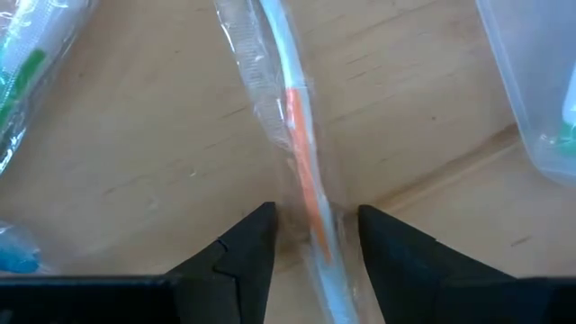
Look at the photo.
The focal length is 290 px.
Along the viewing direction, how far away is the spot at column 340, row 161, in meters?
The spot at column 340, row 161 is at a depth of 0.095 m.
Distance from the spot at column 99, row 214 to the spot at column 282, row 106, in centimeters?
As the crow flies, the spot at column 282, row 106 to the spot at column 99, row 214 is 7.0 cm.
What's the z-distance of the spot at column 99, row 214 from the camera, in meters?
Relative to the camera, the spot at column 99, row 214 sits at a depth of 0.096 m.
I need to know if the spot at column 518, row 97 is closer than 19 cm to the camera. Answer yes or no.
Yes
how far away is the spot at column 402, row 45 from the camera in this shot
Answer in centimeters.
The spot at column 402, row 45 appears at a camera distance of 9.0 cm.
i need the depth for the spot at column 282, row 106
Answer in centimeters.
From the lens, the spot at column 282, row 106 is about 9.2 cm away.
